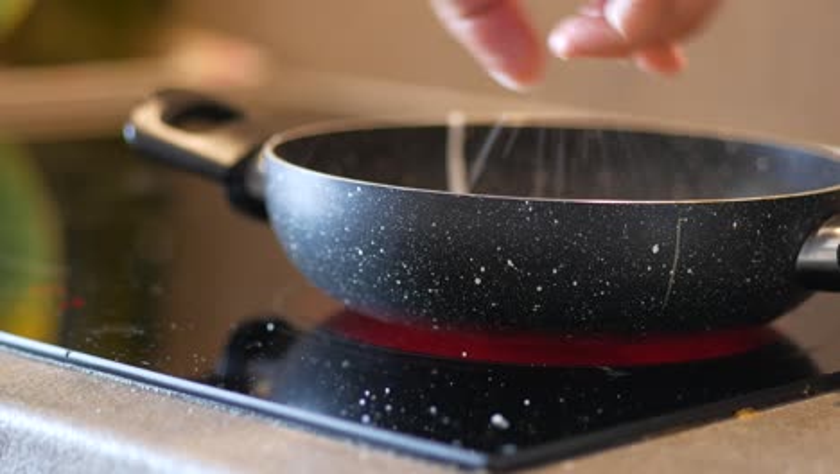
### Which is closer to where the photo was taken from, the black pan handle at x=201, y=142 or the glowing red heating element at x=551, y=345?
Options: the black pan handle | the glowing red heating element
the glowing red heating element

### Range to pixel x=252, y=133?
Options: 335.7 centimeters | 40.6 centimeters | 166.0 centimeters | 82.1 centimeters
82.1 centimeters

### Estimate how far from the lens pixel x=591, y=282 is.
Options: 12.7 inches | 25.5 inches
25.5 inches

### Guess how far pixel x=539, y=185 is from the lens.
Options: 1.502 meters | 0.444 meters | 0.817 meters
0.817 meters

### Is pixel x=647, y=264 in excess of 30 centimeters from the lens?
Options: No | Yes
Yes

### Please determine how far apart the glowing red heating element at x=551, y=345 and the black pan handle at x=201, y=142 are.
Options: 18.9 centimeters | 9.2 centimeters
18.9 centimeters

